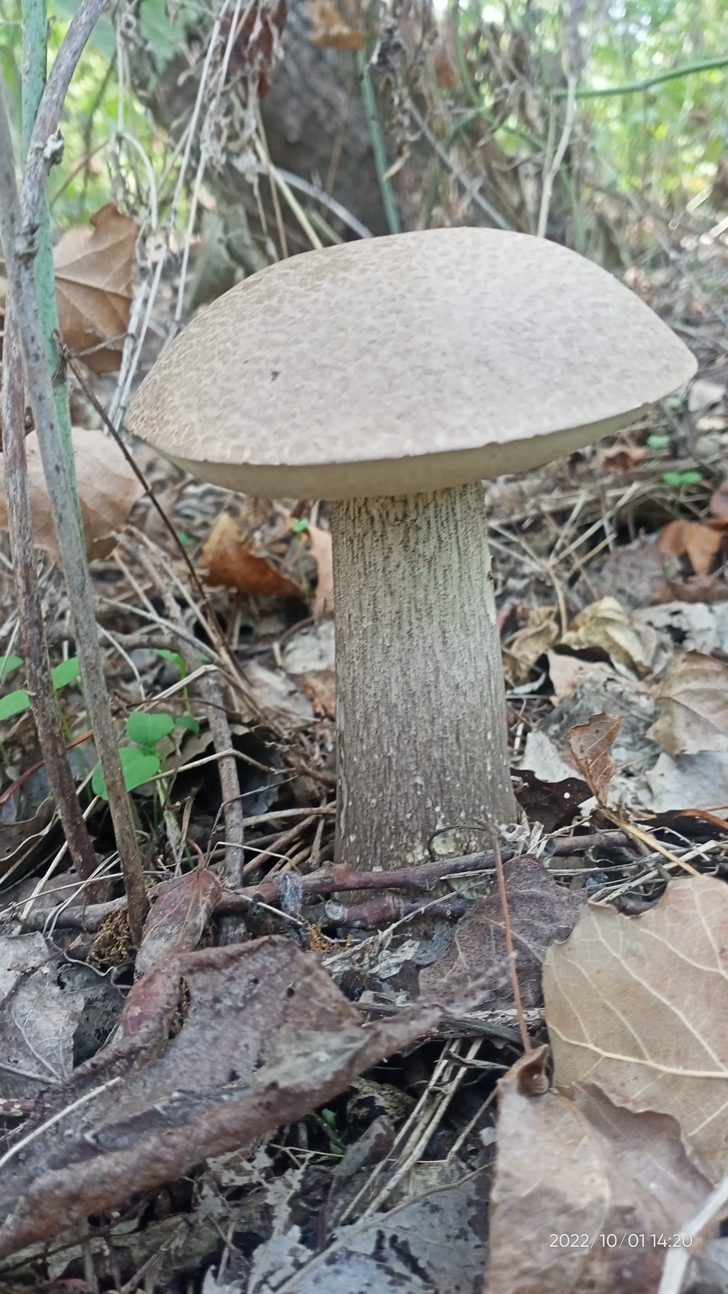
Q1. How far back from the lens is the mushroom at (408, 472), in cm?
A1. Approximately 19.3 centimetres.

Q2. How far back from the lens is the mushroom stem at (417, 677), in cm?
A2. Approximately 23.9 centimetres.

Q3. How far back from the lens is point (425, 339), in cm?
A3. Approximately 19.0 centimetres.

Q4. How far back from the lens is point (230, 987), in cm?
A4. Approximately 18.9 centimetres.

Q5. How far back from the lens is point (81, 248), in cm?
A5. Approximately 29.2 centimetres.

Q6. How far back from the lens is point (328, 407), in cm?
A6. Approximately 18.6 centimetres.

